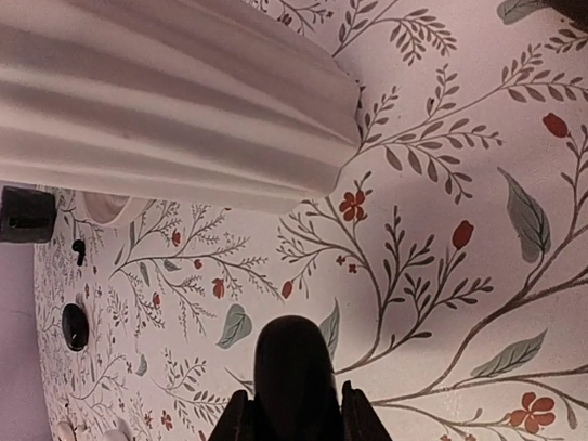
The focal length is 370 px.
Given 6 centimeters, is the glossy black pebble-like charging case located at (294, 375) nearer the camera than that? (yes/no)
No
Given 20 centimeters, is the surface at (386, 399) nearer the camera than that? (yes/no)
Yes
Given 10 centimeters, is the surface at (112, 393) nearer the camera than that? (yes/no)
No
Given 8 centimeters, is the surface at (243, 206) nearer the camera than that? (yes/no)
No
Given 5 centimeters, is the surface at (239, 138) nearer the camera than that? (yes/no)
No
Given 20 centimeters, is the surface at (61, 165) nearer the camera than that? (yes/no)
Yes
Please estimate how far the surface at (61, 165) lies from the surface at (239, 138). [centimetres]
5.3 centimeters
